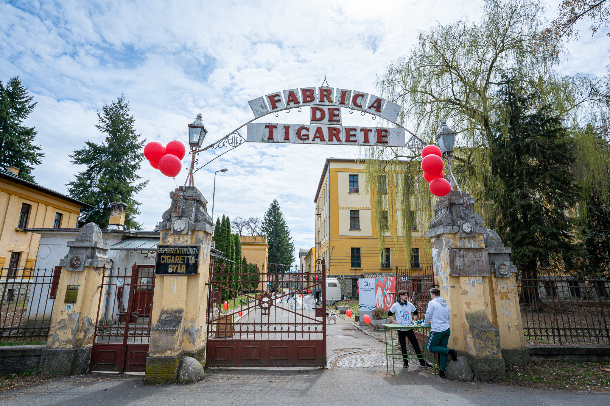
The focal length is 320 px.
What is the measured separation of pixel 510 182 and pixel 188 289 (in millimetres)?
13598

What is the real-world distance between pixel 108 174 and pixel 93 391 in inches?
1102

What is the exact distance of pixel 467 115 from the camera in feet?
39.9

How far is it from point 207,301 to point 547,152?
1412 cm

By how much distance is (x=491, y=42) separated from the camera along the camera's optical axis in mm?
12094

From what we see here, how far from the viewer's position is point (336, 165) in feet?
110

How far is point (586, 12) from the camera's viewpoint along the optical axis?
23.9 ft

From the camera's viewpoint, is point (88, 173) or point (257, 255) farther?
point (257, 255)

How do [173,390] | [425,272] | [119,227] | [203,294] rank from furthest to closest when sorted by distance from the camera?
[425,272] > [119,227] > [203,294] > [173,390]

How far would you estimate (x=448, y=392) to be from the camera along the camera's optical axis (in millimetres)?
5613

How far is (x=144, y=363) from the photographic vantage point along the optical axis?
275 inches

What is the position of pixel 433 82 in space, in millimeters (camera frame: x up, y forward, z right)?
(4808, 12578, 5123)

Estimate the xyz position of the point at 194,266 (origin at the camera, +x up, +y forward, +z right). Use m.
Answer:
(-1.38, 6.79, -2.37)

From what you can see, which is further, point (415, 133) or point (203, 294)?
point (415, 133)

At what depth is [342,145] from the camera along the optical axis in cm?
873

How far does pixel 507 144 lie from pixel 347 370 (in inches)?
449

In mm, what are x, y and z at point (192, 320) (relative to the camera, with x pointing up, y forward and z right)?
(-2501, 6691, -2384)

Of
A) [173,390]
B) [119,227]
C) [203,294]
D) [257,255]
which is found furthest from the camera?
[257,255]

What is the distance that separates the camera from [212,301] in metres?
7.40

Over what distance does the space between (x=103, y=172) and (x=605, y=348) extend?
3425cm

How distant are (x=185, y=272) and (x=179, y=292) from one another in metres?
0.44

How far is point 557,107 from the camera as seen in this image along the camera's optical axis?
1162 cm

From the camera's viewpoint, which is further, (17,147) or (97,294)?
(17,147)
